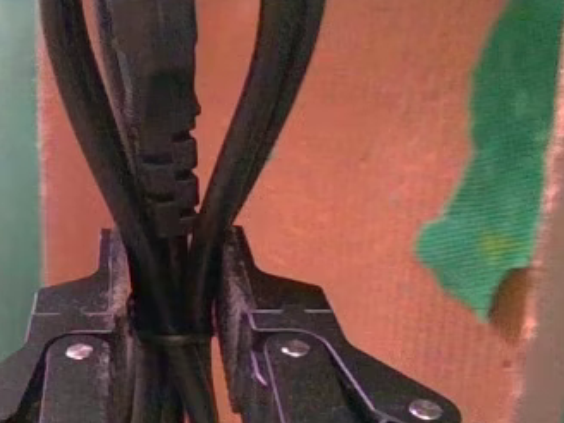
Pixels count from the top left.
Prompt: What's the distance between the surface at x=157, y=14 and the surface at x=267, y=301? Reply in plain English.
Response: They're about 5.5 centimeters apart.

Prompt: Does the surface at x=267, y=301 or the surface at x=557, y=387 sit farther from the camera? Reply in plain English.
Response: It's the surface at x=557, y=387.

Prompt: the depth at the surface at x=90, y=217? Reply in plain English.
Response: Estimated at 31.0 centimeters.

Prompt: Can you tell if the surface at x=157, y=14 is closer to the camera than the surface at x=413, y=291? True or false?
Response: true

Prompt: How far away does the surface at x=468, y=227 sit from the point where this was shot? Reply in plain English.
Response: I'd estimate 23.0 centimeters.

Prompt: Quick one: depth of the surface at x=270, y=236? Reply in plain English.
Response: Around 27.8 centimeters.

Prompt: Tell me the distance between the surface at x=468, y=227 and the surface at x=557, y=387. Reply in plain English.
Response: About 4.9 centimeters apart.

